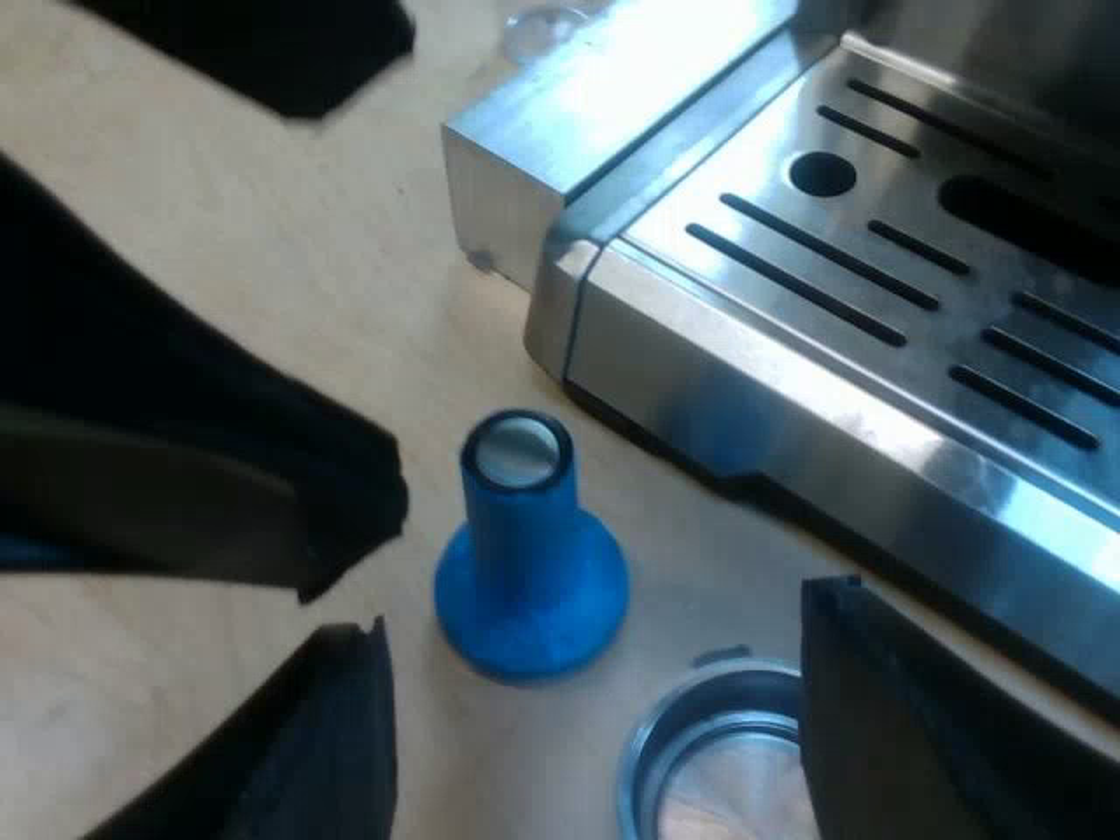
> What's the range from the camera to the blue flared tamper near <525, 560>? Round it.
approx. 24 centimetres
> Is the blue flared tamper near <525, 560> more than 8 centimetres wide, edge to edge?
no
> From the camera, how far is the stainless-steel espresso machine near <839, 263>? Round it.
approx. 28 centimetres
